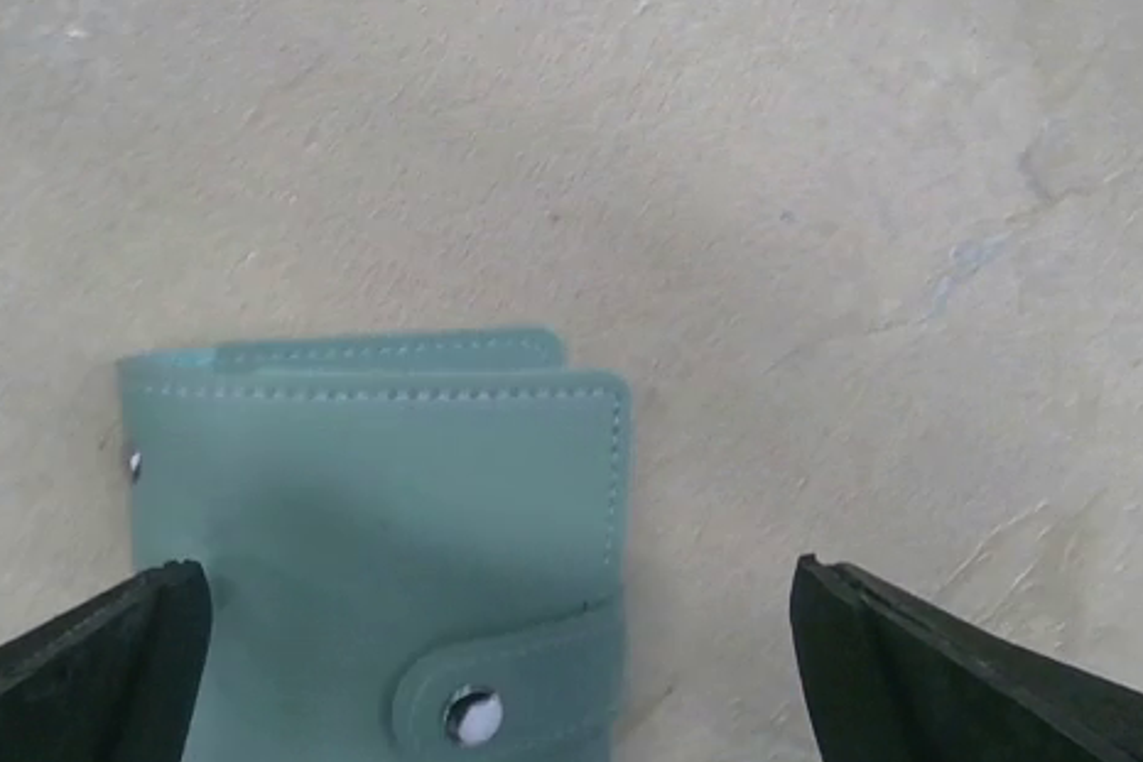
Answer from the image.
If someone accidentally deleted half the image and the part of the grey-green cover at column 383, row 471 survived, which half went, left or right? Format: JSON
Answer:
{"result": "right"}
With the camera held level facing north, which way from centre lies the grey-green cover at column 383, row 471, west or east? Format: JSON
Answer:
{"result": "west"}
